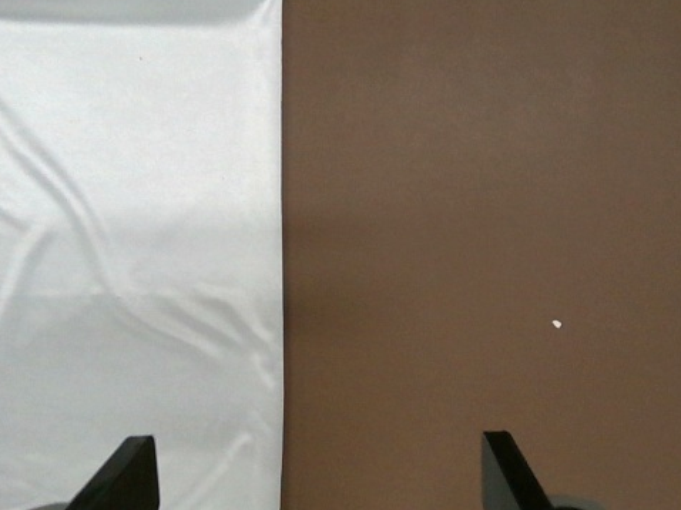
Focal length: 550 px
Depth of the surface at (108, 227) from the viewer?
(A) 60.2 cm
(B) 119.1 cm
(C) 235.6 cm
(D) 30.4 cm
A
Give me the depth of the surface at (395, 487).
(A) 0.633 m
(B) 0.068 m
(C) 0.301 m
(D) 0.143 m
A
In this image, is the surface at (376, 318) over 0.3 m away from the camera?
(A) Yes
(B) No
A
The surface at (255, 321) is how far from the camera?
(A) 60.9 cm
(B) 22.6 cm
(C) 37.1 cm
A
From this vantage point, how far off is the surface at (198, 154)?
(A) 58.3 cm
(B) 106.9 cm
A
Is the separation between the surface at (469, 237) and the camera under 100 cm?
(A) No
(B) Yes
B
